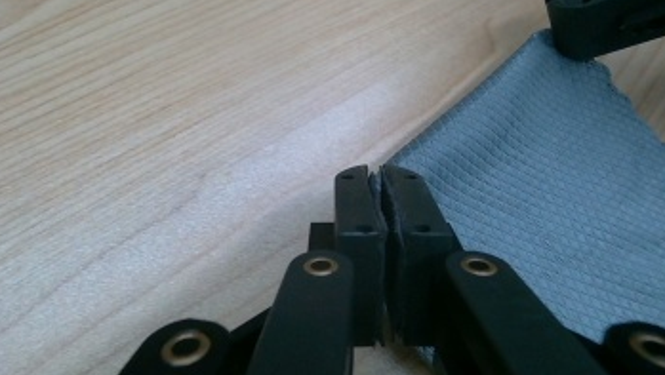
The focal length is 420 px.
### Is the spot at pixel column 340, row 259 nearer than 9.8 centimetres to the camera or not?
Yes.

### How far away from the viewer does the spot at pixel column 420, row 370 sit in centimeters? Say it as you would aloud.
Eleven centimetres.

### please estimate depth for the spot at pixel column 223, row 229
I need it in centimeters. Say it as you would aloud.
Twelve centimetres.

